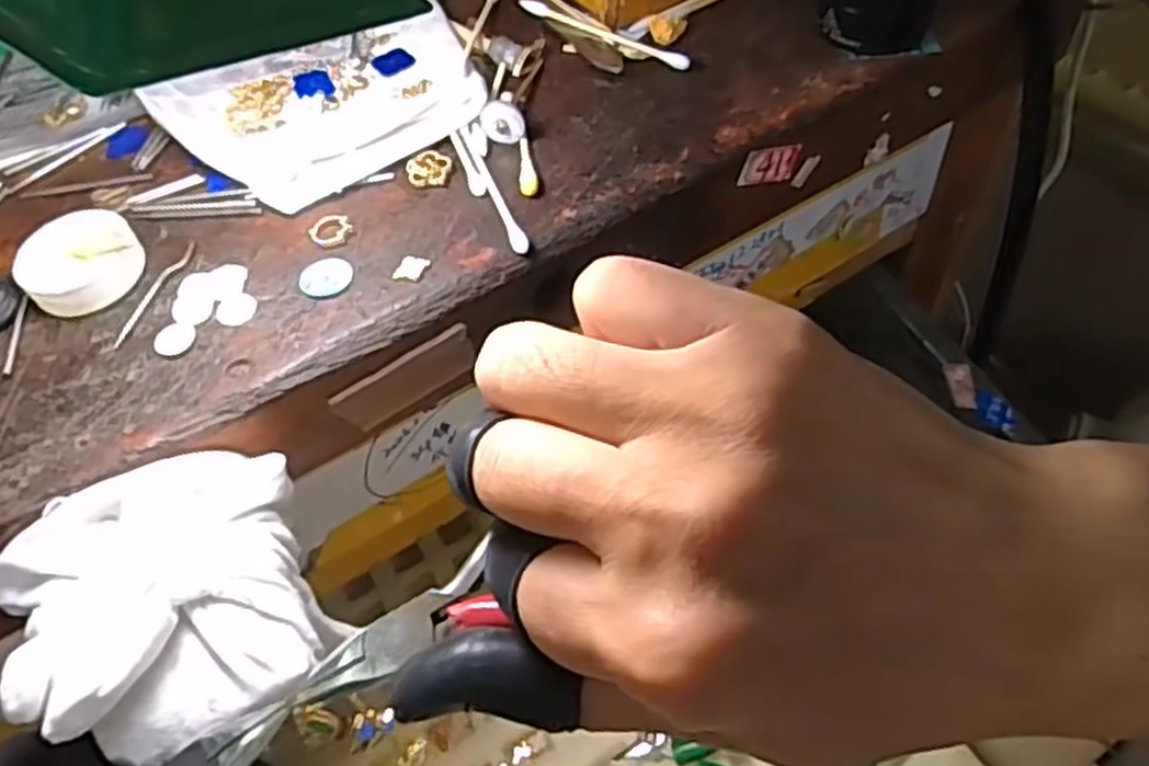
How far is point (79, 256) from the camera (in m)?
0.256
